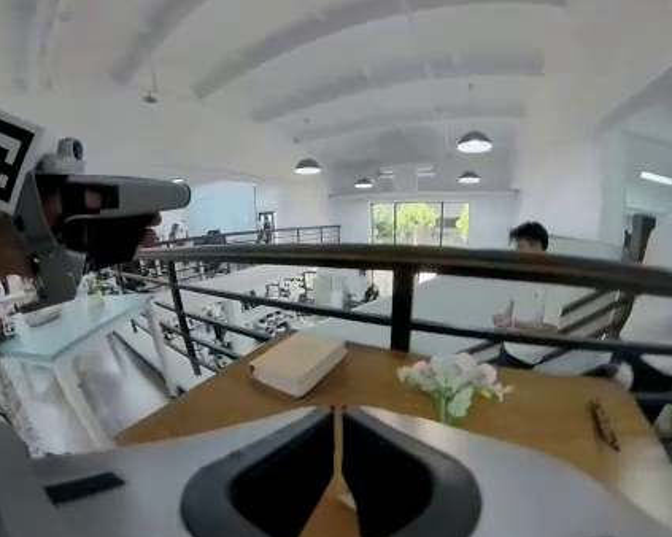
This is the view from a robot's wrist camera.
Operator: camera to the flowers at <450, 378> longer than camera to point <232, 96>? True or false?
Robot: False.
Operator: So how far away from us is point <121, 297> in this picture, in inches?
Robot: 47.2in.
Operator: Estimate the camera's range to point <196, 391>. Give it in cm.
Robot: 48.0cm.
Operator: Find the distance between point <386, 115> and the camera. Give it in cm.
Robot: 453.2cm.
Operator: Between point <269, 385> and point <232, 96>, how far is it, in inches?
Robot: 200.2in.
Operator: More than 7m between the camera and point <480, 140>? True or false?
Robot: False.
